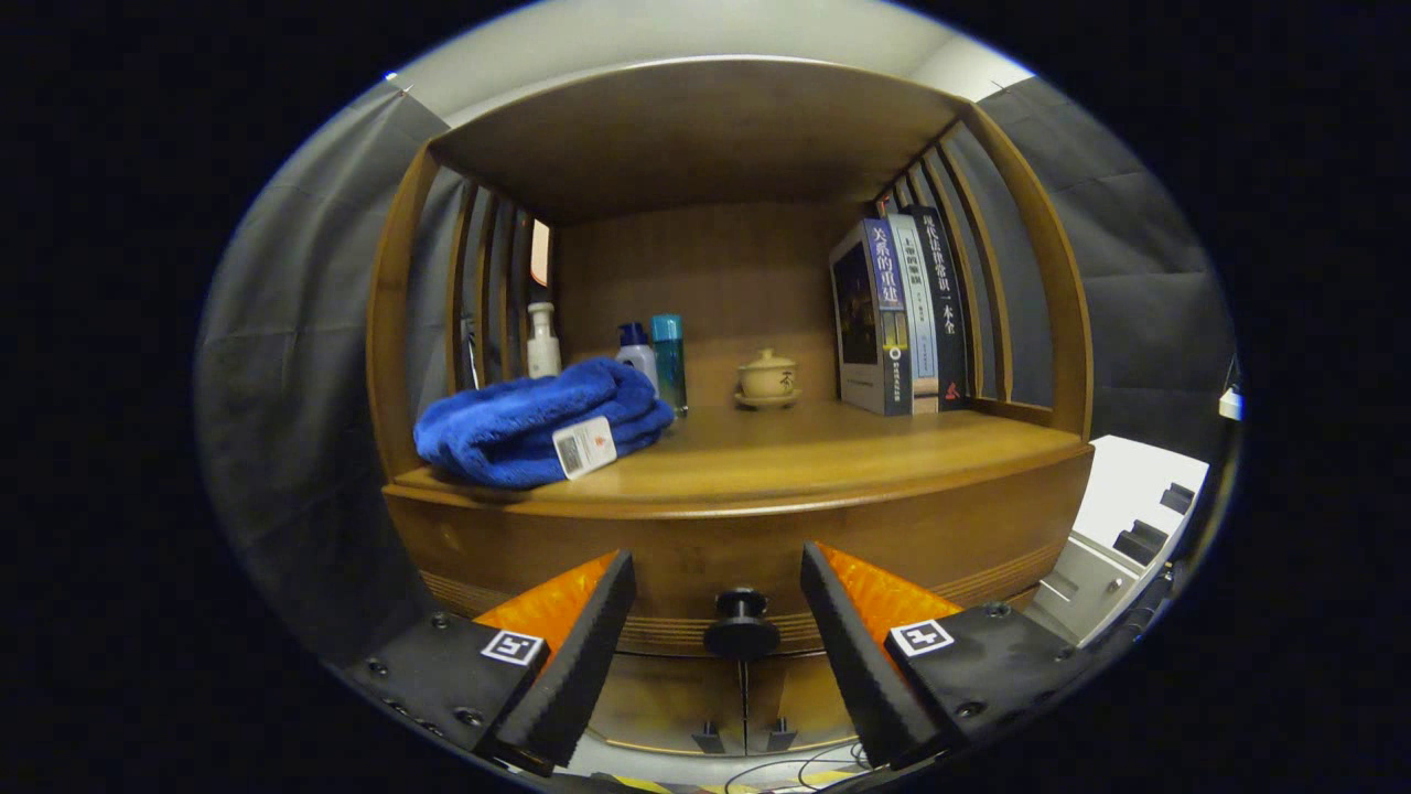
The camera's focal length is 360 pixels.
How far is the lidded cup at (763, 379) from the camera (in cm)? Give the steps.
Physical span ≈ 7.8 cm
Edges: (736, 381), (796, 377)
Span in pixels = √((796 - 736)² + (381 - 377)²) = 60 px
Distance from the camera = focal length × physical span / span in pixels = 360 × 7.8 / 60 = 46.8 cm
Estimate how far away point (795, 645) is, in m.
0.175
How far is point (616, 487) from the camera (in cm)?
20.6
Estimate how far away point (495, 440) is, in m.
0.176
